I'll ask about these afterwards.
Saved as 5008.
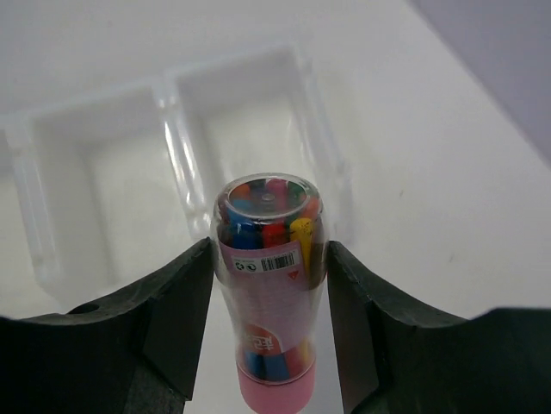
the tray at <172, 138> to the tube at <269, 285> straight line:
178 mm
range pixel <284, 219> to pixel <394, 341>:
66 mm
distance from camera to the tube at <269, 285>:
128 mm
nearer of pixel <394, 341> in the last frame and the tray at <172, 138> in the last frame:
pixel <394, 341> in the last frame
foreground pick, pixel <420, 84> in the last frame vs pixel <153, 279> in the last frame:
pixel <153, 279> in the last frame
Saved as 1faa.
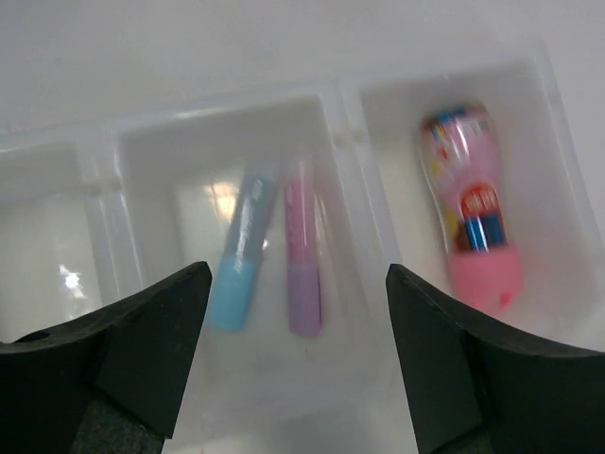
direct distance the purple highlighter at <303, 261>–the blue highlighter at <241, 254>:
39 mm
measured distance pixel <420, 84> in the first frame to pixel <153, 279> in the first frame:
350 mm
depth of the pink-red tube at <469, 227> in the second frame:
225 mm
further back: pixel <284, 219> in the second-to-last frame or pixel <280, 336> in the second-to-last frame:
pixel <280, 336> in the second-to-last frame
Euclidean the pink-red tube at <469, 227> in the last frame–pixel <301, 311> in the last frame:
115 mm
